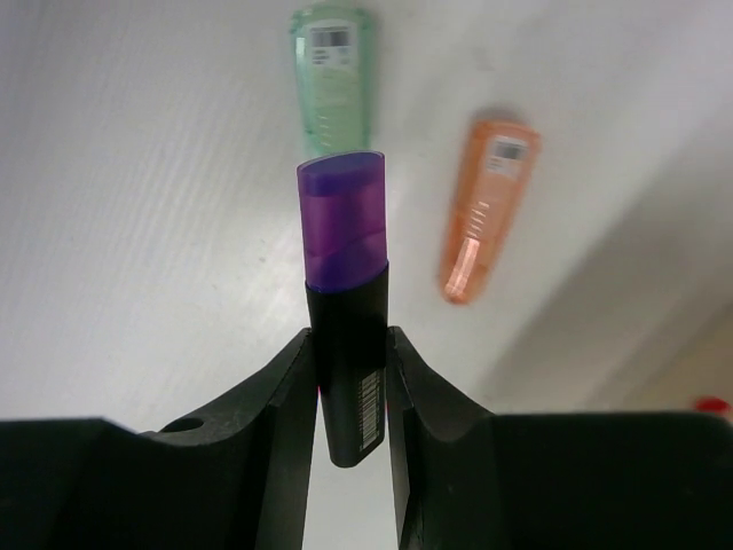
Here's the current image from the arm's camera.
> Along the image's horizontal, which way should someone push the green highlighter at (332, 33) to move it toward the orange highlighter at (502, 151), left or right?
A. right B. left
A
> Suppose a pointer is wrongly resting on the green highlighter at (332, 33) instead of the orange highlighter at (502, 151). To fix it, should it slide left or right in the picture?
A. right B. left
A
